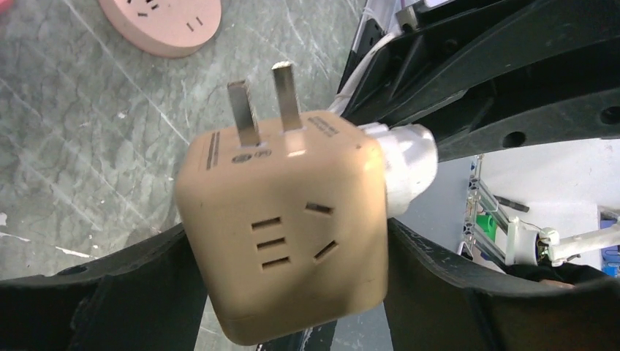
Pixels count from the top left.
Q: Turning the photo upside down by spinning it 180 degrees, on which side would the tan socket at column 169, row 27 appear, left or right?
1. left
2. right
A: 2. right
Q: Which border of the frame, left or right, lies furthest from the tan socket?
1. left
2. right
A: 2. right
Q: With a dark bar growing down from the image's top, would the tan socket stay uncovered longer than the plug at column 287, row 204?
1. no
2. yes
A: 1. no
